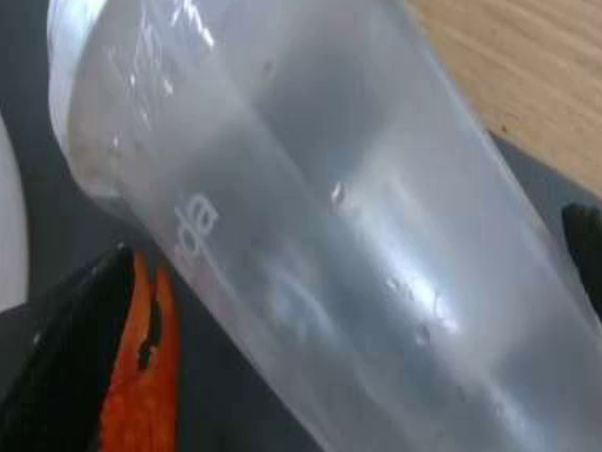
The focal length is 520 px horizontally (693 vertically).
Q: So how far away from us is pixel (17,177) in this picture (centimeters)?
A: Roughly 17.5 cm.
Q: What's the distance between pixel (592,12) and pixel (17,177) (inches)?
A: Approximately 8.8 in.
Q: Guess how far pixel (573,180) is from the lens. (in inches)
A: 7.3 in from the camera.
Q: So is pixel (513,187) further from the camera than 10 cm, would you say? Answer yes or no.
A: Yes.
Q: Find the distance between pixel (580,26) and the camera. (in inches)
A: Approximately 8.1 in.
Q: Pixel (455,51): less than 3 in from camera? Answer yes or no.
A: No.
